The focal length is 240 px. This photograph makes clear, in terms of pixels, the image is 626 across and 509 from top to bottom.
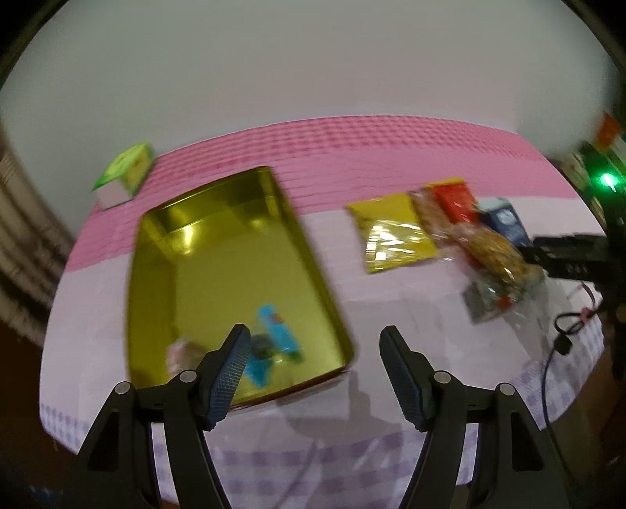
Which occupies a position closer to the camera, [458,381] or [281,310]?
[458,381]

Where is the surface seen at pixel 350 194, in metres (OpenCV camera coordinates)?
(0.048, -0.091, 0.296)

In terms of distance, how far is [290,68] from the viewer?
0.353 m

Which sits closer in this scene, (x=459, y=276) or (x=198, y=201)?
(x=459, y=276)

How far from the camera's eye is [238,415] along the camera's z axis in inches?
6.33

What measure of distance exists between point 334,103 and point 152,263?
1.490 ft

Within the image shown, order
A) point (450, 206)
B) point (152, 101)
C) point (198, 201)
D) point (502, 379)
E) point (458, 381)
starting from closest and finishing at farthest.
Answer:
point (458, 381) < point (502, 379) < point (450, 206) < point (198, 201) < point (152, 101)

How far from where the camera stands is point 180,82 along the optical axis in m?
0.322

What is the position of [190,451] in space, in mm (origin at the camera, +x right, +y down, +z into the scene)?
(-31, 47, 41)

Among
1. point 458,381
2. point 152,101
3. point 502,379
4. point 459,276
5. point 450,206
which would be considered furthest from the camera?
point 152,101

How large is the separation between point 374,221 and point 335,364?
147 millimetres

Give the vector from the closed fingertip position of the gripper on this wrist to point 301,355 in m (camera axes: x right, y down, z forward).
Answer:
(-0.009, 0.039, 0.058)

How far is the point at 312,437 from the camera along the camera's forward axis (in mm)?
149

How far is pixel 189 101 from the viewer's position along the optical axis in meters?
0.361

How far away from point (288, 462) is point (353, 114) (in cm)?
58.2

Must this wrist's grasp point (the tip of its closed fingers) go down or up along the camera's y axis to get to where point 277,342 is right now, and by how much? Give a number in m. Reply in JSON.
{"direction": "down", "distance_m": 0.022}

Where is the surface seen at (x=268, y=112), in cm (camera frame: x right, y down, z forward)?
(-9.3, -31.9, 42.4)

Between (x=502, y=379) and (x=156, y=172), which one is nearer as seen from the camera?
(x=502, y=379)

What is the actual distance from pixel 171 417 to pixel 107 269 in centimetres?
33.5

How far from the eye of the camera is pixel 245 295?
22.5 centimetres

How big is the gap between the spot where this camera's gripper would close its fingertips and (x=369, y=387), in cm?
8.6

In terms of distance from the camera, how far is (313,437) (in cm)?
14.9

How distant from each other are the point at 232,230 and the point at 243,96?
1.060 feet

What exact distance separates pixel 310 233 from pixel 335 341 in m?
0.124

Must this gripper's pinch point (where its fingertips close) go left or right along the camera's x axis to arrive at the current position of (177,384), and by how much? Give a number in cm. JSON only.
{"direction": "left", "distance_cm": 4.7}

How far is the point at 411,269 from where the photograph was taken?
0.746 ft

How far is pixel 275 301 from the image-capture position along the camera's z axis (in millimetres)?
219
